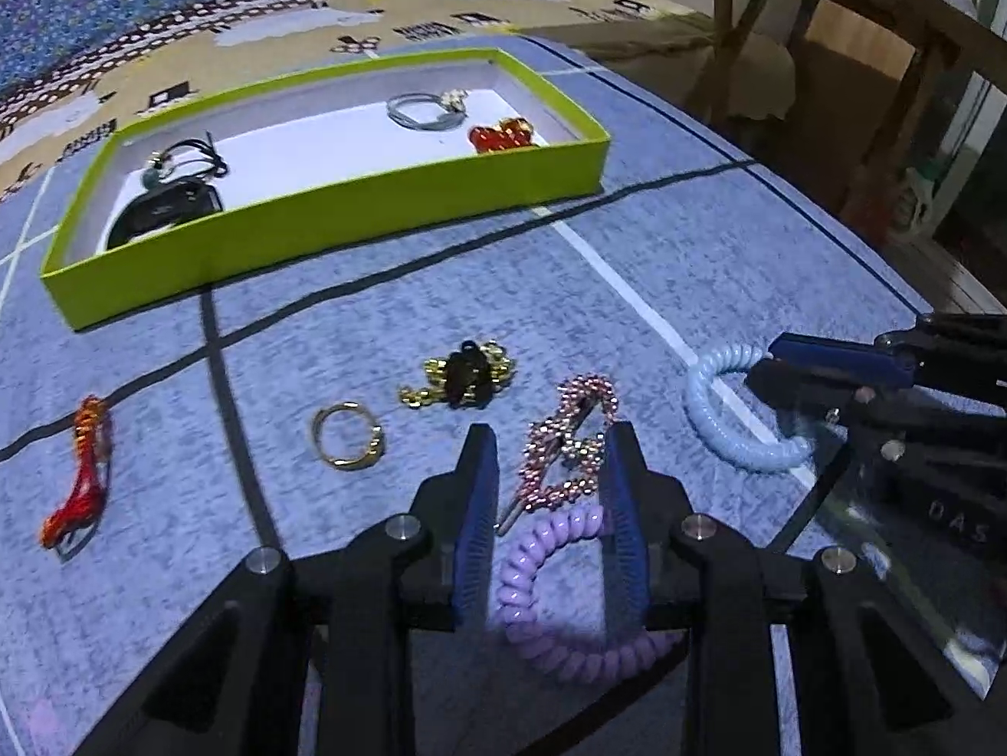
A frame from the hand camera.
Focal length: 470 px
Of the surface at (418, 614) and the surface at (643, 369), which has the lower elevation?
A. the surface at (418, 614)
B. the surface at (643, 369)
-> B
